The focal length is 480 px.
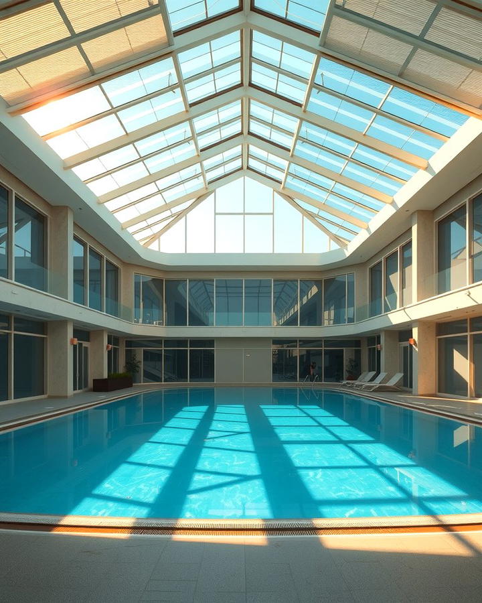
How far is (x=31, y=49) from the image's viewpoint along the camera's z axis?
8.63m

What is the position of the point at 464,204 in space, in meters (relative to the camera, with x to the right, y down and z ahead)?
(6.13, -2.67, 13.05)

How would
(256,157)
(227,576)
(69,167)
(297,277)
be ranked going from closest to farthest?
(227,576) → (69,167) → (256,157) → (297,277)

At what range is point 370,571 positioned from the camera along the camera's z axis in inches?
124

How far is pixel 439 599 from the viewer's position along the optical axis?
9.11ft

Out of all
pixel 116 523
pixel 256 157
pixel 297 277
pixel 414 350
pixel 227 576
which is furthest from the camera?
pixel 297 277

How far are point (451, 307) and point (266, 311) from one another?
11560 mm

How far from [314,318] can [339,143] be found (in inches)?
429

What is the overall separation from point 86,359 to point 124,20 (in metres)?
13.0

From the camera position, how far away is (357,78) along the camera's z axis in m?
11.0

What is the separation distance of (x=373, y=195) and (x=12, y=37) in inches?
430

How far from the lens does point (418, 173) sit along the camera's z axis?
42.3 ft

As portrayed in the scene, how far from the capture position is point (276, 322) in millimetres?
23328

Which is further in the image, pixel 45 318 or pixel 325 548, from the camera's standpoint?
pixel 45 318

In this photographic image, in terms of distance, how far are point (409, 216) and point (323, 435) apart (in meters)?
8.99

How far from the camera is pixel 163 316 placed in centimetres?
2336

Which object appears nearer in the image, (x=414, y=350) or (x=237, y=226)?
(x=414, y=350)

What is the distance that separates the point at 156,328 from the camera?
22781 mm

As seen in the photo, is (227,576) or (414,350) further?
(414,350)

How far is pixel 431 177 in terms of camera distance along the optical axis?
12.1m

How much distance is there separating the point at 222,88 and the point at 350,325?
39.5ft

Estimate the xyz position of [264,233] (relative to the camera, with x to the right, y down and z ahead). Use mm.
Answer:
(1091, -3208, 22453)

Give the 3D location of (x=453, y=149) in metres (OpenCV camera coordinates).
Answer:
(4.81, -3.43, 10.76)
